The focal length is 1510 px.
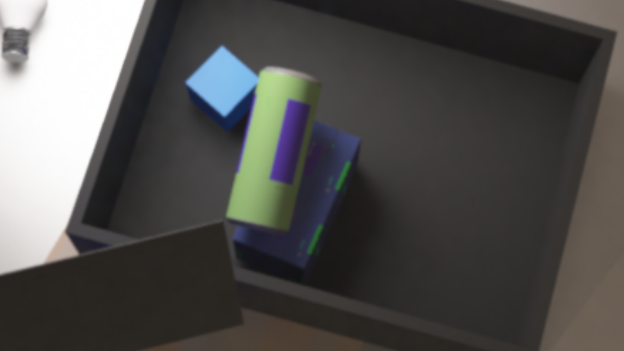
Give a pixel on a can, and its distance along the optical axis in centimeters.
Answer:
(274,150), 124.0 centimeters

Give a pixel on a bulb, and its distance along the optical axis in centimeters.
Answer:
(19, 12), 137.8 centimeters

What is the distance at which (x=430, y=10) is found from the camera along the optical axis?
1.344 meters

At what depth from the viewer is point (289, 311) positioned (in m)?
1.302

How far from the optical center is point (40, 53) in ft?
4.638

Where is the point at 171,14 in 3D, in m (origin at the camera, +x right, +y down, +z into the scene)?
(-0.128, -0.147, 1.388)

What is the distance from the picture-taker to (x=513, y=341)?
1339 millimetres

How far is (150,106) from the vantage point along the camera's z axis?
4.583 ft

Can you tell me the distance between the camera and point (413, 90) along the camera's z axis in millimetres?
1403

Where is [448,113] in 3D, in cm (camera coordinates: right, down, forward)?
(12.6, -5.8, 139.8)

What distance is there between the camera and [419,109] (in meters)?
1.399

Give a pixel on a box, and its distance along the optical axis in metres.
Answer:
(309, 209), 1.293 metres

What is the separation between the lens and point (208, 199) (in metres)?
1.373

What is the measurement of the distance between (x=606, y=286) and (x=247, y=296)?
107.6 cm
